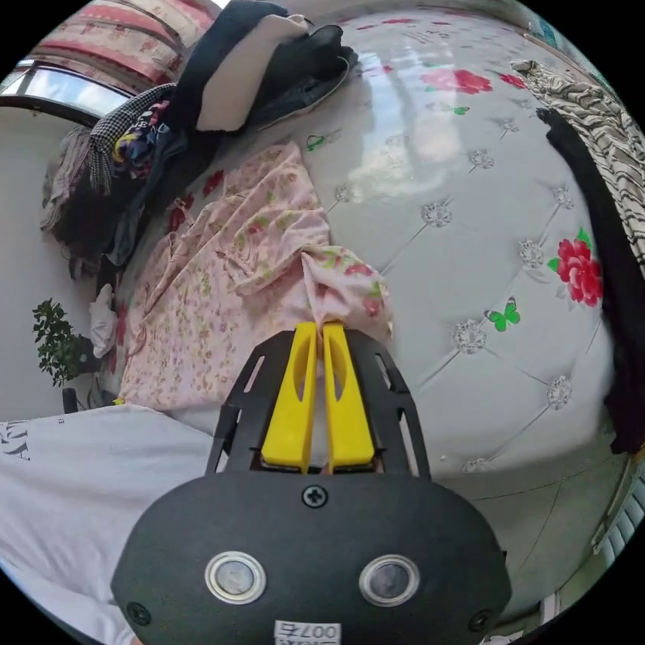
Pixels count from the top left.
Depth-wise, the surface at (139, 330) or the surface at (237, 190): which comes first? The surface at (237, 190), I think.
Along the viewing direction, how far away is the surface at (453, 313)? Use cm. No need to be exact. Close to 23 cm.
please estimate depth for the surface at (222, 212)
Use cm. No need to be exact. About 43 cm.
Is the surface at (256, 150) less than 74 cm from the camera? Yes
